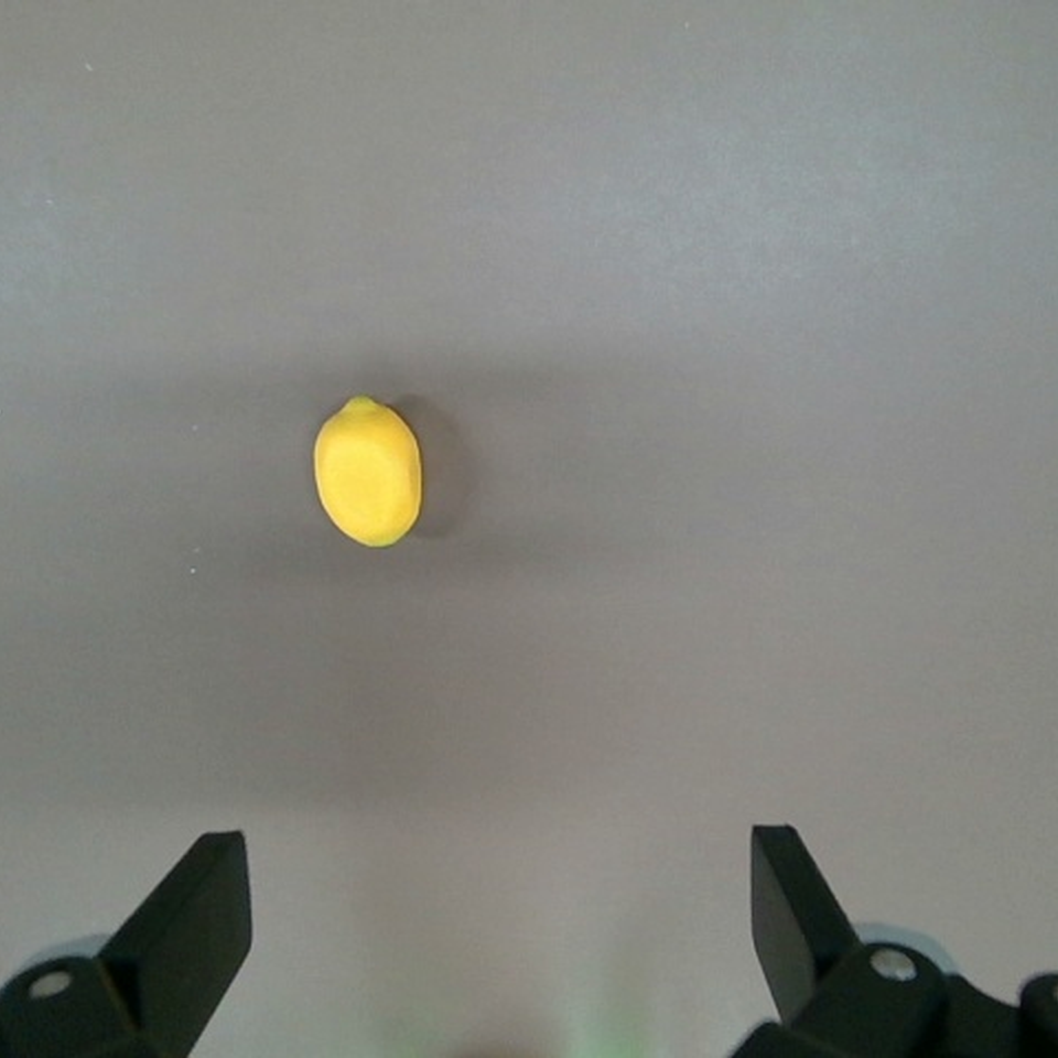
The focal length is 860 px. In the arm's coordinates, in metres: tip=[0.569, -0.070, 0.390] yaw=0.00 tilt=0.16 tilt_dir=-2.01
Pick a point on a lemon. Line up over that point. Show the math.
Lemon: at (369, 472)
Where the gripper would land: (575, 464)
Gap right in the picture ≈ -0.118 m
Gap up in the picture ≈ 0.006 m
Picture right, in the arm's axes = (cos(yaw), sin(yaw)) = (cos(0.00), sin(0.00)) = (1.000, 0.000)
Picture up, in the arm's axes = (-sin(yaw), cos(yaw)) = (0.000, 1.000)
Move = gap right · picture right + gap up · picture up = -0.118 · (1.000, 0.000) + 0.006 · (0.000, 1.000) = (-0.118, 0.006) m
Goal = tip + move = (0.569, -0.070) + (-0.118, 0.006) = (0.451, -0.064) m
Distance to move = √((-0.118)² + 0.006²) = 0.118 m
Lined up before the move (within 0.02 m)? 0.118 ≥ 0.02, so no
